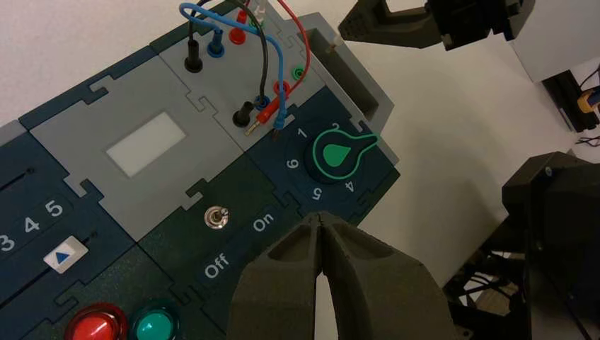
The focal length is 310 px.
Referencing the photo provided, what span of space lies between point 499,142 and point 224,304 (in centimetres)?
45.3

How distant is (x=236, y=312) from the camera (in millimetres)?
69

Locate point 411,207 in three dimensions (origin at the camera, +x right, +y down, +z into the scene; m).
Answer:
(0.140, 0.044, 0.382)

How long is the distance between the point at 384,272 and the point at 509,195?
33.2cm

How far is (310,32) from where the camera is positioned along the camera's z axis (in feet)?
0.933

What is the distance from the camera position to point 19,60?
10.77 inches

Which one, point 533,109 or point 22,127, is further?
point 533,109

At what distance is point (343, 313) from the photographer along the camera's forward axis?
10.6 cm

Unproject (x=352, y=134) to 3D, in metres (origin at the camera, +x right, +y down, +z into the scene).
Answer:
(0.047, -0.034, 0.276)

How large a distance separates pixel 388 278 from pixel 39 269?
0.212 m

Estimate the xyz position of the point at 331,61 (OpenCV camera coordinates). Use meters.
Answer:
(0.030, -0.102, 0.284)

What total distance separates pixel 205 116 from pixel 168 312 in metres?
0.140

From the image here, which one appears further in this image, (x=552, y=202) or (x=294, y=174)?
(x=552, y=202)

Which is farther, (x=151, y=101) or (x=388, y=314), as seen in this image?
(x=151, y=101)

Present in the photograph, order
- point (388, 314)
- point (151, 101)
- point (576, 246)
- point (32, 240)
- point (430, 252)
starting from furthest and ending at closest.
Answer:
point (430, 252) → point (576, 246) → point (151, 101) → point (32, 240) → point (388, 314)

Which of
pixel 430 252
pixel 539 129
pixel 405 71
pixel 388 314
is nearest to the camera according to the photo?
pixel 388 314

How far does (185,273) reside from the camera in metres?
0.211

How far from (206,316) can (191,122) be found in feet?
0.460

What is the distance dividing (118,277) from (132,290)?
0.040 ft

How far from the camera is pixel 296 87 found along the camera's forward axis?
0.265 metres

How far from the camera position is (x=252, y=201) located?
0.775 ft

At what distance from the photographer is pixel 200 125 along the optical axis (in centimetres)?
23.3

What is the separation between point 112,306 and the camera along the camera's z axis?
0.193 m
